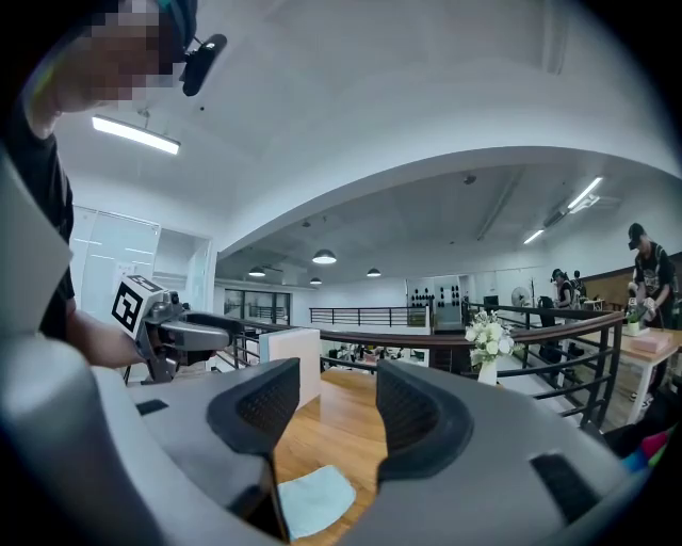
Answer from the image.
> depth from camera for the surface at (x=488, y=241)
In feet, please. Tell me briefly.
14.0 feet, roughly.
> Find the depth of the surface at (x=339, y=178). In feet, please. Tell me briefly.
4.0 feet, roughly.
> In this picture, how far from the camera is the surface at (x=432, y=215) in feet? Tell me briefly.
12.1 feet from the camera.
> Give me the depth of the surface at (x=278, y=240). In feet, please. Answer in a sentence.
It's roughly 16.2 feet from the lens.
> What's the distance to the surface at (x=240, y=315) from the camera position in feet? Answer in a sentence.
I'd say 17.0 feet.
> What's the z-distance of the surface at (x=477, y=253) from the camera in feet? Tell me briefly.
Approximately 14.5 feet.
> Tell me if the surface at (x=417, y=343) is beyond 4 feet from the camera. (yes/no)
No
> how far between the surface at (x=339, y=178) and the surface at (x=417, y=343)
In feet, please. Answer in a sentence.
My estimate is 4.4 feet.
